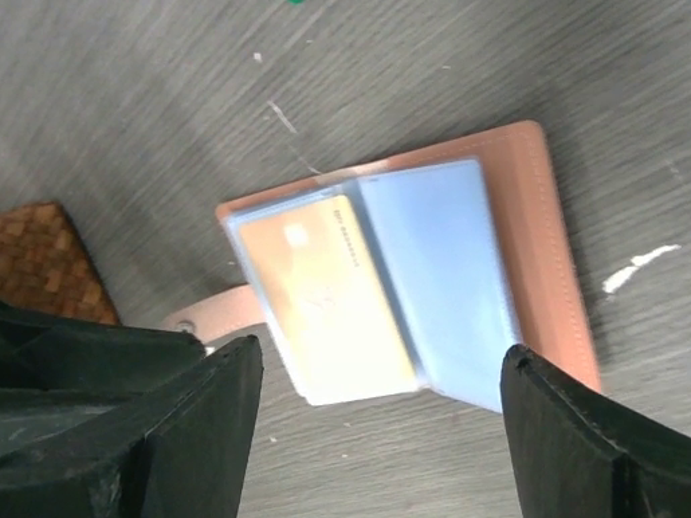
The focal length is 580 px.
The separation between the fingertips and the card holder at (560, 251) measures 0.085 meters.
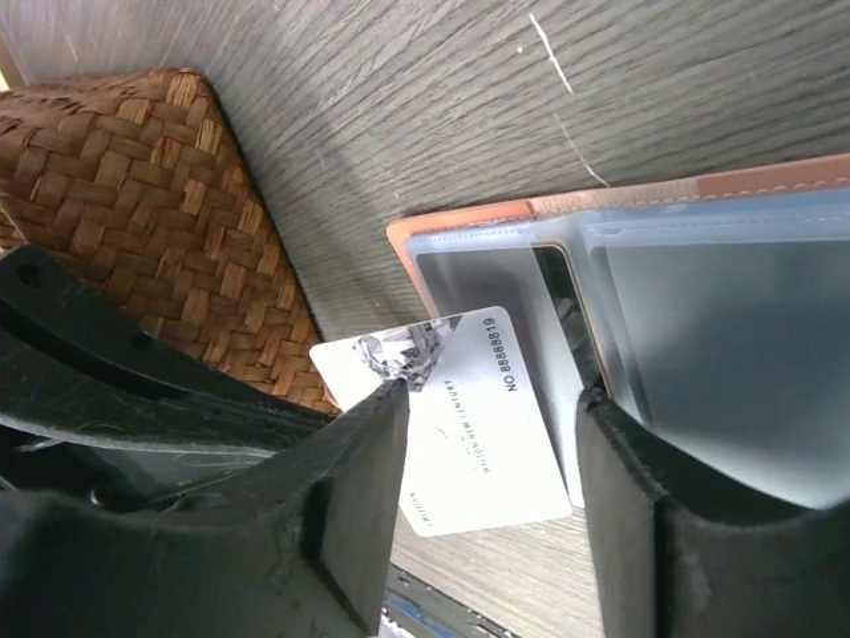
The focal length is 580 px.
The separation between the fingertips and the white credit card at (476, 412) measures 0.013 meters.
